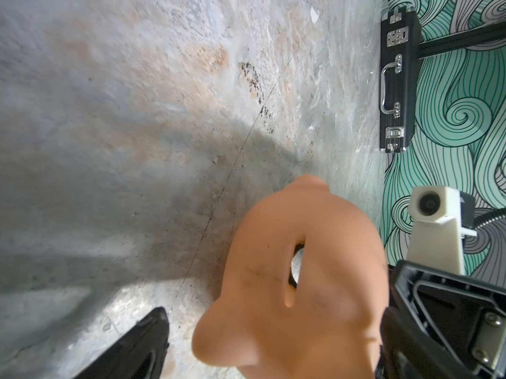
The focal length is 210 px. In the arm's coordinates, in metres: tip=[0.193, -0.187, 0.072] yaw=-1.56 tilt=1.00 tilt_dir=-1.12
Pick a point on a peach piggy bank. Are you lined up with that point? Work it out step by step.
Peach piggy bank: at (281, 332)
Where the gripper would land, going straight down: (272, 314)
Offset right in the picture: about 0.001 m
Offset up in the picture: about -0.006 m
Picture right, in the arm's axes = (cos(yaw), sin(yaw)) = (cos(-1.56), sin(-1.56)) = (0.011, -1.000)
Picture up, in the arm's axes = (-sin(yaw), cos(yaw)) = (1.000, 0.011)
Move = offset right * picture right + offset up * picture up = 0.001 * (0.011, -1.000) + (-0.006) * (1.000, 0.011) = (-0.006, -0.001) m
Goal = tip + move = (0.193, -0.187) + (-0.006, -0.001) = (0.187, -0.188) m
Length of the move = sqrt((-0.006)^2 + (-0.001)^2) = 0.006 m
Lined up (within 0.02 m)? 0.006 < 0.02, so yes
